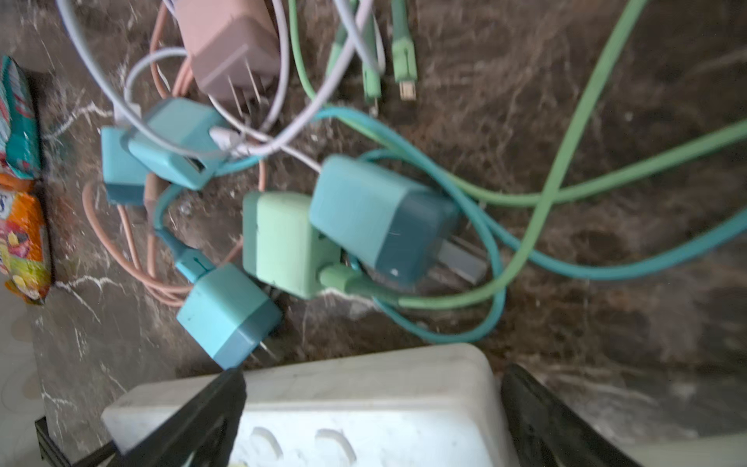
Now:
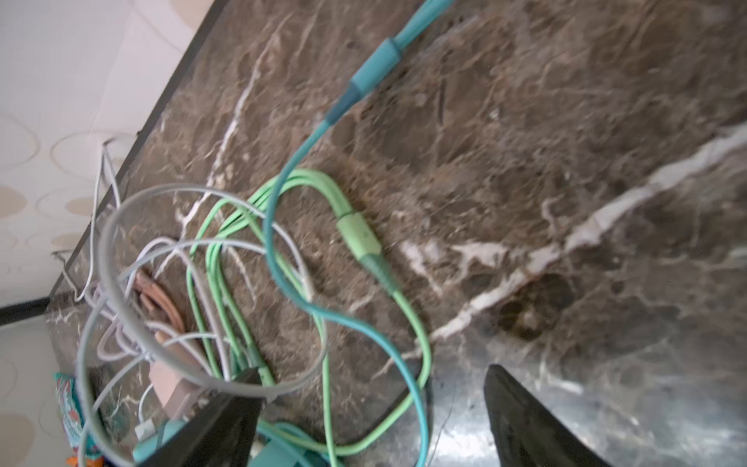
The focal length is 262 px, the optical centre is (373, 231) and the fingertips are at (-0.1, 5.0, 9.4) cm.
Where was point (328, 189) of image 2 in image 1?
out of view
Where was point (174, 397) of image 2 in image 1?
[220, 42]
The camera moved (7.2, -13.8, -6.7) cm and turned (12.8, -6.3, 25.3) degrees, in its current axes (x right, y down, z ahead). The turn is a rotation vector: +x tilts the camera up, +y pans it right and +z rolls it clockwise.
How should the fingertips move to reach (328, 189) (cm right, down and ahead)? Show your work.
In image 1: out of view, so can't triangulate
Depth ~ 13.0 cm
Right of the camera ~ -2.2 cm
Down from the camera ~ -1.9 cm
Offset = (right, down, depth) - fingertips = (-2.2, -1.9, 13.0) - (-0.1, 5.0, 9.4) = (-2.1, -6.9, 3.6) cm
Between the fingers? no
